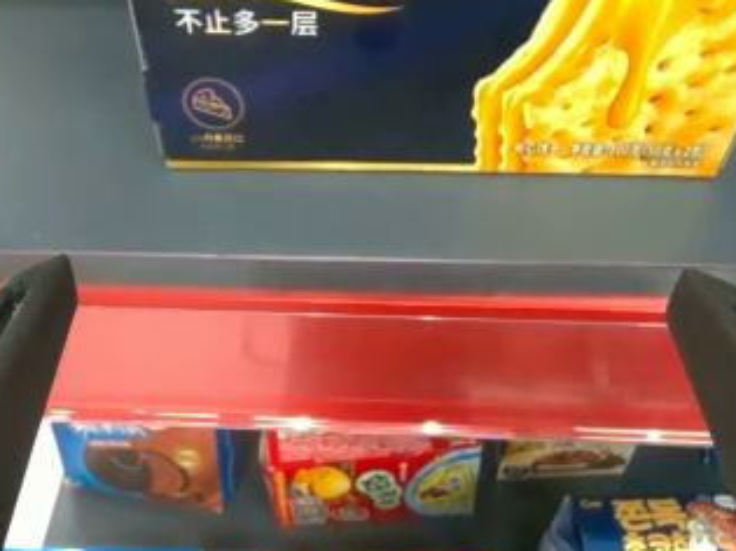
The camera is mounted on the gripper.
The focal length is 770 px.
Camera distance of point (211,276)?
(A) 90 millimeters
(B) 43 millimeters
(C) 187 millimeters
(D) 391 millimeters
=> (C)
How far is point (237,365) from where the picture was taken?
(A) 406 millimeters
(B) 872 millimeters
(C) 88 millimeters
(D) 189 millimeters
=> (D)
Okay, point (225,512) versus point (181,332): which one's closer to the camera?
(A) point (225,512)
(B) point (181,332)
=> (B)
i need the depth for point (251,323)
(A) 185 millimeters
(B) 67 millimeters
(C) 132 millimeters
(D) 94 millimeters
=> (A)
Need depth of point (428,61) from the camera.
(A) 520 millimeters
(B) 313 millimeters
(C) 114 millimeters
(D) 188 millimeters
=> (D)
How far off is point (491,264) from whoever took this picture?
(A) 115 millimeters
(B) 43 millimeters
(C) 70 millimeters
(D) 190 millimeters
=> (D)
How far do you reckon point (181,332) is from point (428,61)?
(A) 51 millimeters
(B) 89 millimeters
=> (B)
